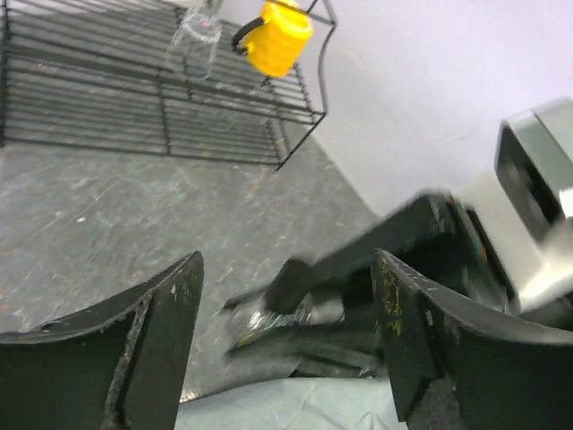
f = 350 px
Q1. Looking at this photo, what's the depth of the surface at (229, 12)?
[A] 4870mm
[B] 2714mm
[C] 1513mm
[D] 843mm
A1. [D]

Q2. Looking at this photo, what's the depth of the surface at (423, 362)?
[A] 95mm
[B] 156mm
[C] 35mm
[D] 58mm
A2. [A]

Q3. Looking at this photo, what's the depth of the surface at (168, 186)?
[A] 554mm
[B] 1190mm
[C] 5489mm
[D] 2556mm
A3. [A]

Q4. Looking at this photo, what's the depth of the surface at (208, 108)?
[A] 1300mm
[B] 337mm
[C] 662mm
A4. [C]

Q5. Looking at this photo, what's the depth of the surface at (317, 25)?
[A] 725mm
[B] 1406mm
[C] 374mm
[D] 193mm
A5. [A]

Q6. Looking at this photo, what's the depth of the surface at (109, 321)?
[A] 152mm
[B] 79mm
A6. [B]

